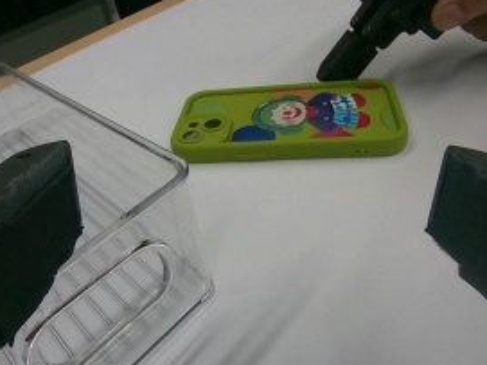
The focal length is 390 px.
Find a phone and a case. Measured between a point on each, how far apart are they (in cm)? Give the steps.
Phone: at (327, 119), depth ≈ 25.9 cm
Case: at (132, 283), depth ≈ 19.4 cm
Gap across the image ≈ 14.6 cm
Depth gap = 25.9 − 19.4 = 6.5 cm
Total distance = √(gap across the image² + depth gap²) = √(14.6² + 6.5²) = 16.0 cm
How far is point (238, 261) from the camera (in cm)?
19.7
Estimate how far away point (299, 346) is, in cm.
16.1
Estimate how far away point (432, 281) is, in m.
0.17
